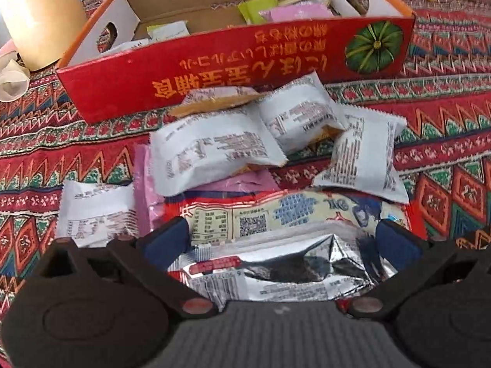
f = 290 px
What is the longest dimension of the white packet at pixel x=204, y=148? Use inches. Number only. 3.0
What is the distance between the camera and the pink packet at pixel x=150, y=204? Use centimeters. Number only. 16.4
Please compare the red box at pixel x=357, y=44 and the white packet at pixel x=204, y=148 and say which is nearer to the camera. white packet
